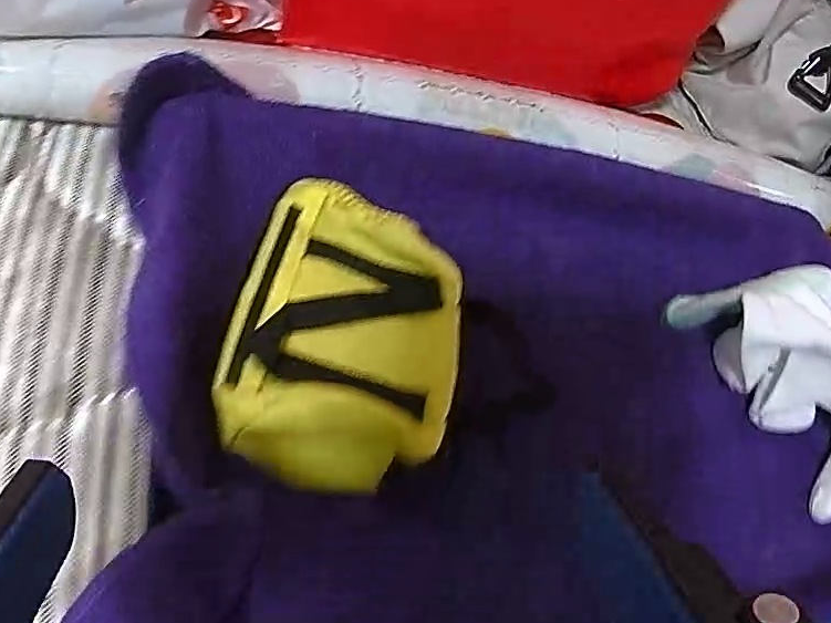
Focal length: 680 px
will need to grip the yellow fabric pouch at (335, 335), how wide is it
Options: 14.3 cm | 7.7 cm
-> 7.7 cm
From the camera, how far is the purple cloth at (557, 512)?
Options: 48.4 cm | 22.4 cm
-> 22.4 cm
